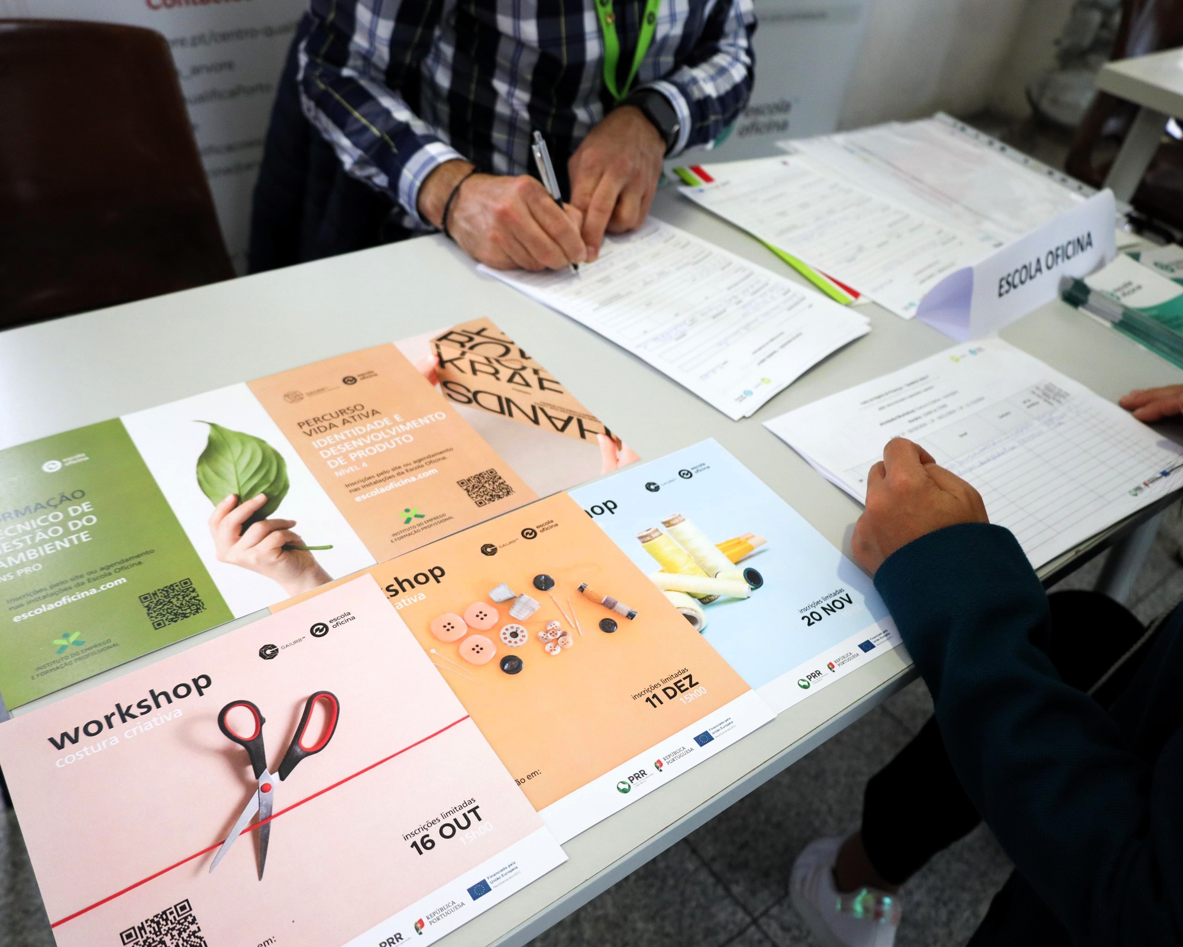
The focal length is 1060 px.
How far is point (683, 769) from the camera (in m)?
0.541
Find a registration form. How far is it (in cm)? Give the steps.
Location: (698, 315)
Opposite edges: (488, 272), (840, 347)
Span in the image = √((840 − 488)² + (347 − 272)²) = 360 px
Real span ≈ 28.0 cm
Depth = focal length × real span ÷ span in the image = 1060 × 28.0 ÷ 360 = 82.4 cm
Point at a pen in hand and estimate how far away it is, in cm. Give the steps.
Location: (548, 174)
Opposite edges: (535, 131), (577, 273)
Span in the image = √((577 − 535)² + (273 − 131)²) = 148 px
Real span ≈ 12.0 cm
Depth = focal length × real span ÷ span in the image = 1060 × 12.0 ÷ 148 = 85.9 cm
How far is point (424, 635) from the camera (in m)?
0.573
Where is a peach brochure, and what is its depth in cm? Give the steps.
Location: (569, 660)
Opposite edges: (423, 547), (700, 760)
Span in the image = √((700 − 423)² + (760 − 547)²) = 349 px
Real span ≈ 18.9 cm
Depth = focal length × real span ÷ span in the image = 1060 × 18.9 ÷ 349 = 57.4 cm
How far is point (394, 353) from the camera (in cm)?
75.3
